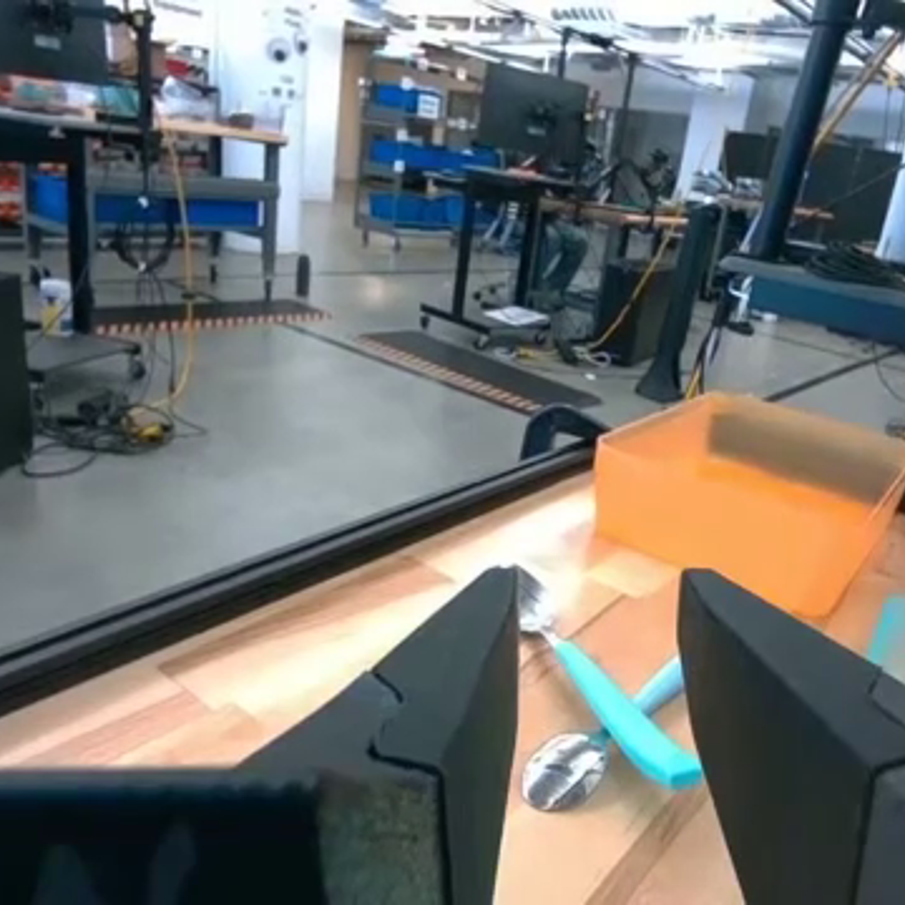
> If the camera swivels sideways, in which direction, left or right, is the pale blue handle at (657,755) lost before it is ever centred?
left
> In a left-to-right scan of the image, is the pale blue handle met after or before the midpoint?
after
